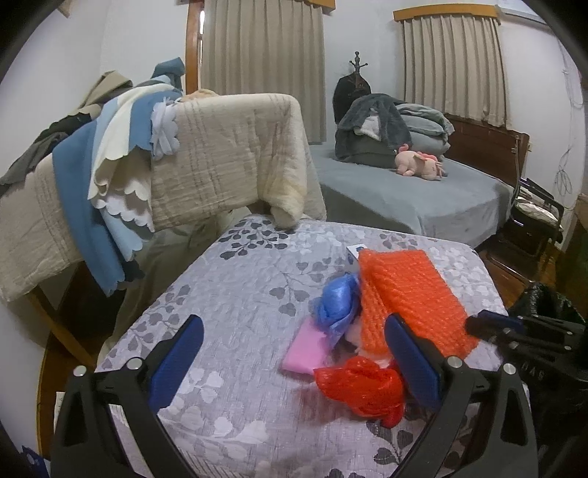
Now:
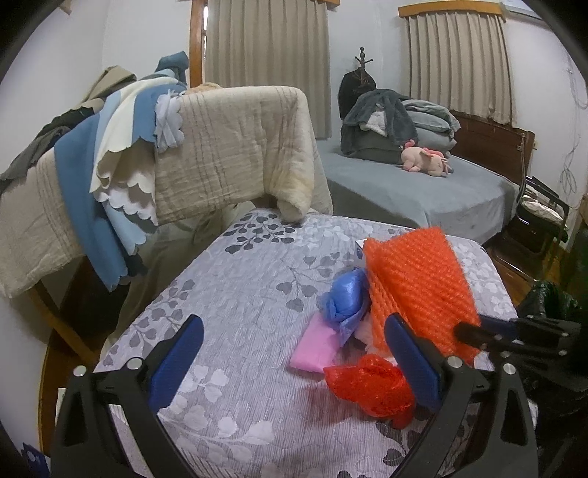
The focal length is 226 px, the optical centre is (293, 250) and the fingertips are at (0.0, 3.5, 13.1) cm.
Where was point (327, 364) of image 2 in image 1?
[318, 366]
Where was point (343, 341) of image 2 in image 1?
[333, 344]
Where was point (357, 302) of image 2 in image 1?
[347, 306]
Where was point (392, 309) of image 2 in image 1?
[381, 314]
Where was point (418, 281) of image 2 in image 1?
[409, 286]
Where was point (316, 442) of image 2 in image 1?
[308, 441]
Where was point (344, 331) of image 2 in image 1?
[333, 334]
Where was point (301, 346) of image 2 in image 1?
[293, 349]
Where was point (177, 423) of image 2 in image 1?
[174, 423]
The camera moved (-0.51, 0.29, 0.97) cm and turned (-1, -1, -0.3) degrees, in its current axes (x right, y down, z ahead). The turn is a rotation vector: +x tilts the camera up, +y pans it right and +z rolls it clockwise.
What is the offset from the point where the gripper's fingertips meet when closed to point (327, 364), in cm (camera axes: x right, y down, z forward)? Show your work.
Same point in image 1: (318, 366)
Lens distortion: too large to triangulate
Depth ≈ 19.2 cm
Right of the camera ≈ 3.2 cm
Down from the camera ≈ 10.8 cm
From the fingertips = (right, down, depth) - fingertips = (3.2, 10.8, 19.2) - (0.0, 3.5, 13.1) = (3.2, 7.3, 6.1) cm
Between the fingers? no
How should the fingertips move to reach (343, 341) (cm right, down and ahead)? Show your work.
Same point in image 1: (333, 344)
Lens distortion: small
Without the rotation = (333, 344) rotated by (1, 1, 0.3) degrees = (336, 340)
Disparity in x = 336 - 343 = -7 px, too small to triangulate
Depth ≈ 20.7 cm
Right of the camera ≈ 4.9 cm
Down from the camera ≈ 9.0 cm
From the fingertips = (right, down, depth) - fingertips = (4.9, 9.0, 20.7) - (0.0, 3.5, 13.1) = (4.9, 5.5, 7.6) cm
Between the fingers? no
